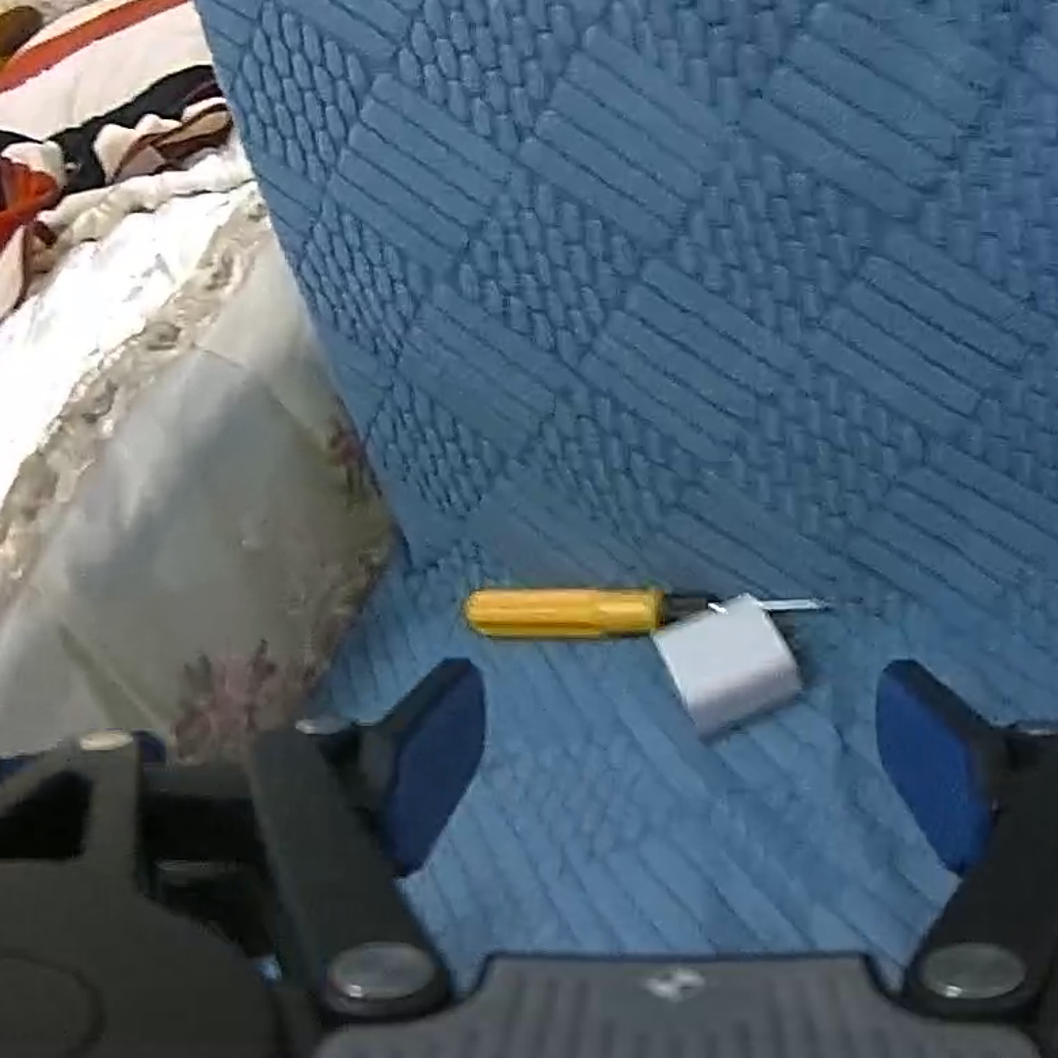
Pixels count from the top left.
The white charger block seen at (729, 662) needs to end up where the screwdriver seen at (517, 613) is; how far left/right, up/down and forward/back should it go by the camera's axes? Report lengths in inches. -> 4 to the left, 0 up, 2 forward
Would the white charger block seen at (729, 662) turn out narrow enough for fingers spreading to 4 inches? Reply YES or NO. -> YES.
